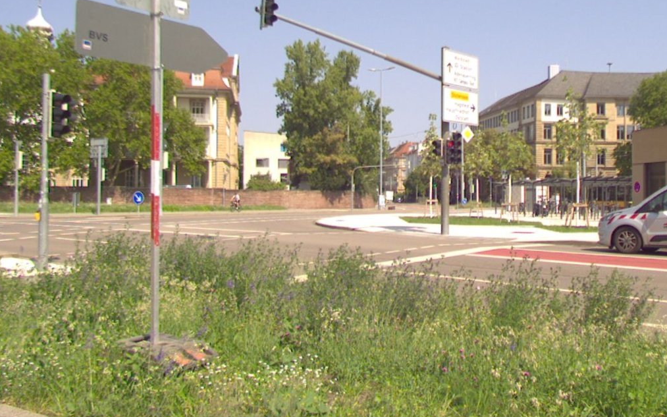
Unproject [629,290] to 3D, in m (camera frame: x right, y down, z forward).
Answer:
(4.34, 1.17, 9.29)

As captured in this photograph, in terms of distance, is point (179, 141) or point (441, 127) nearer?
point (441, 127)

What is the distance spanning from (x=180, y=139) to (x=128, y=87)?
25.1 ft

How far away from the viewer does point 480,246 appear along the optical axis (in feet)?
56.3

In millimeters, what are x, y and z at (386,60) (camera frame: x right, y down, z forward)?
(1616, -4312, 19477)

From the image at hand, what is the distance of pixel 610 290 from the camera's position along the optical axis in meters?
9.24

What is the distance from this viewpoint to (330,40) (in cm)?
1787

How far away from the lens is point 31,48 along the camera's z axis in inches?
2773

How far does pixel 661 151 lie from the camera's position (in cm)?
2992

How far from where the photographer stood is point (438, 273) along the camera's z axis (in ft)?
37.6

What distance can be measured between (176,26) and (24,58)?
7378cm

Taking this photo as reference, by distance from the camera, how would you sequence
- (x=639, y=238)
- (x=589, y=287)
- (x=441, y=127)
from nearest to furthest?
(x=589, y=287), (x=639, y=238), (x=441, y=127)

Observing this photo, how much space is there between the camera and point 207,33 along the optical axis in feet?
16.6

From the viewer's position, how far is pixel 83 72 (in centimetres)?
7504

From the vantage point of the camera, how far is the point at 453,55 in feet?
71.4

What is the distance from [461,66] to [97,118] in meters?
54.1

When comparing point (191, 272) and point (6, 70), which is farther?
point (6, 70)

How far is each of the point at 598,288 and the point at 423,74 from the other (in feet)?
41.4

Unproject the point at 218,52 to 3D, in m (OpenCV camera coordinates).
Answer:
(-0.86, -1.16, 5.09)

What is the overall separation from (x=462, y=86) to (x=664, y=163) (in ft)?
45.3

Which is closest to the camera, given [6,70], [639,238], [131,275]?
[131,275]

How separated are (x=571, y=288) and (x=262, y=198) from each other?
70333 millimetres

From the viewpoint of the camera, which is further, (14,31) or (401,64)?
(14,31)
